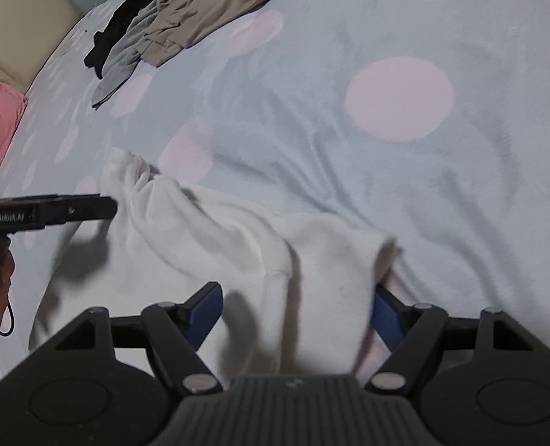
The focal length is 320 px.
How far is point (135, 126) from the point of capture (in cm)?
32.0

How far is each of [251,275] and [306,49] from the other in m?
0.188

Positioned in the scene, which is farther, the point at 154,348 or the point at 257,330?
the point at 257,330

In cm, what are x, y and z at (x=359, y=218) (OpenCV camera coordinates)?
(4.6, -0.2, 17.0)

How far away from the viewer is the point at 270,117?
0.747 feet

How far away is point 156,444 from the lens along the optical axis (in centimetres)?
4.1

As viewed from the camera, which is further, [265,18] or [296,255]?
[265,18]

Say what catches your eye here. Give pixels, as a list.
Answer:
- cream headboard (13, 20)

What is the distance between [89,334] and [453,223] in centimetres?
16.3

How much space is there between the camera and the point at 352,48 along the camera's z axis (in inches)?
8.57

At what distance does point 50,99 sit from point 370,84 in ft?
2.690

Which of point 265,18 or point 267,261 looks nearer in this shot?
point 267,261

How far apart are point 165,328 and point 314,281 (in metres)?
0.099

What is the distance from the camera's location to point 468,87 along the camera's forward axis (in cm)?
16.4

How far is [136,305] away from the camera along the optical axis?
0.215m

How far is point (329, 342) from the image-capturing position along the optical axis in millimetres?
151

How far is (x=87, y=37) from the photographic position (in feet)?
2.379

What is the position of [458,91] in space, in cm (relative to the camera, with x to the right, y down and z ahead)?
(11.5, -8.4, 16.7)
